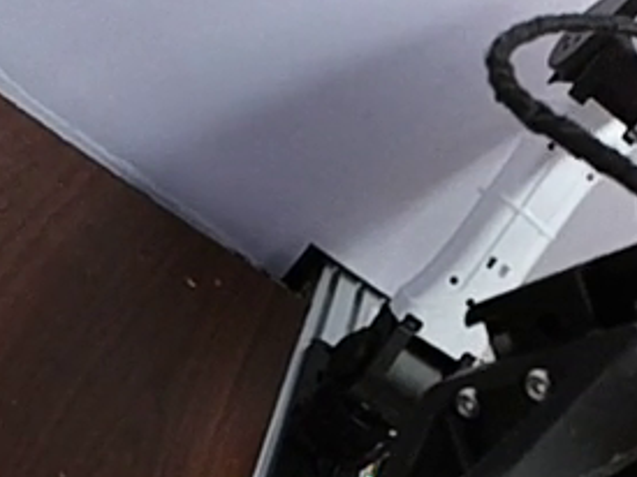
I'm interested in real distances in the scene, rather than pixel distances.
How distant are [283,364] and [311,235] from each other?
15.6cm

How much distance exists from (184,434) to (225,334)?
11.3 cm

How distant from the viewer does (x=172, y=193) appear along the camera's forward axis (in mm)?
768

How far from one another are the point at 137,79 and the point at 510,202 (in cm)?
39.2

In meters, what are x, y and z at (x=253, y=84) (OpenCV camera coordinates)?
(-0.060, -0.138, 0.695)

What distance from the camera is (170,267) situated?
0.651 m

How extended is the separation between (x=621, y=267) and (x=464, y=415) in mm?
48

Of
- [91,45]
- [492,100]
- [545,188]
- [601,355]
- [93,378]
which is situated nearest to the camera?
[601,355]

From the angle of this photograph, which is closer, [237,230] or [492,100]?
[492,100]

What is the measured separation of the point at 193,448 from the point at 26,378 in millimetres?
127

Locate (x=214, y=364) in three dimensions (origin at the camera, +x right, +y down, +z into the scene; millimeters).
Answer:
(-82, 97, 602)

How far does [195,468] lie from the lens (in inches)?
20.65

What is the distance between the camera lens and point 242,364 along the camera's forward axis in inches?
24.71

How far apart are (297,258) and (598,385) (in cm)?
64.5

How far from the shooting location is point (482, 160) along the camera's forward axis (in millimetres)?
684

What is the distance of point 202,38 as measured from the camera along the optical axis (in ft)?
2.241

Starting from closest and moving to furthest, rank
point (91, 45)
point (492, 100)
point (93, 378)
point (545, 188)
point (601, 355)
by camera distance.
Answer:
point (601, 355) < point (545, 188) < point (93, 378) < point (492, 100) < point (91, 45)

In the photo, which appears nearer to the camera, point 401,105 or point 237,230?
point 401,105

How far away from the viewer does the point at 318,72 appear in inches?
26.63

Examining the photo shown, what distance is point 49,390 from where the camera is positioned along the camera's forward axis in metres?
0.501

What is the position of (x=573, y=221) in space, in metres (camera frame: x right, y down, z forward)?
(0.233, -0.017, 0.690)

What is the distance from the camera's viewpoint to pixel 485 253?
49.5 cm
